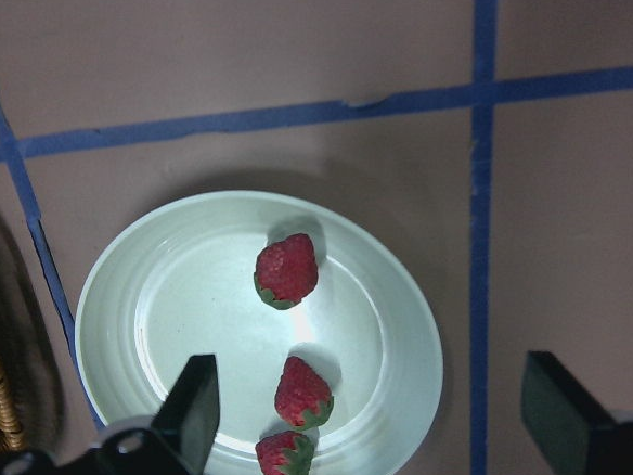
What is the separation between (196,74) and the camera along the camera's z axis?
0.782ft

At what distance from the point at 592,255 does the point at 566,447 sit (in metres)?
0.16

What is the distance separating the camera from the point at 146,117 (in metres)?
0.25

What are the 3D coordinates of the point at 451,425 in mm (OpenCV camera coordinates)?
(80, 111, 295)

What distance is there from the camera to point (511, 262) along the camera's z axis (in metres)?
0.25

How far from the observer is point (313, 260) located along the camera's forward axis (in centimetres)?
24.8

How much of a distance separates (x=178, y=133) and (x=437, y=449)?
0.23 meters

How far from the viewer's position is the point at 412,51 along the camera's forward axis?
0.22 metres

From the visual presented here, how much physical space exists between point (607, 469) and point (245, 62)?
207mm

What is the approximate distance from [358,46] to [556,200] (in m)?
0.12

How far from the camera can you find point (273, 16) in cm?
22.5

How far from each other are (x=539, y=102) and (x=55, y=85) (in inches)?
8.92

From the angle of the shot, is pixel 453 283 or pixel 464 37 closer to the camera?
pixel 464 37

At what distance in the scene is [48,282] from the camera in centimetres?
29.1

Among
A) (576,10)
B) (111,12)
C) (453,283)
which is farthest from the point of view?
(453,283)

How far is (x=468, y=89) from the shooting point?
8.91 inches

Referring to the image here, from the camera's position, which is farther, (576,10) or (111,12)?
(111,12)

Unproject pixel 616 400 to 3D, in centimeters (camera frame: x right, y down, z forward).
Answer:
(16.8, 9.1, 27.6)

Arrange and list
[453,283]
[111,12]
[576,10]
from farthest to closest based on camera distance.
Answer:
[453,283], [111,12], [576,10]

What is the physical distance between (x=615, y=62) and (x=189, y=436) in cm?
22.2

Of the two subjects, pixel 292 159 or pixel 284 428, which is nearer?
pixel 292 159

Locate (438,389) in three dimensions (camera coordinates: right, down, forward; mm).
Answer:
(63, 79, 259)

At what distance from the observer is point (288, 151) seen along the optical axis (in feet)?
0.81
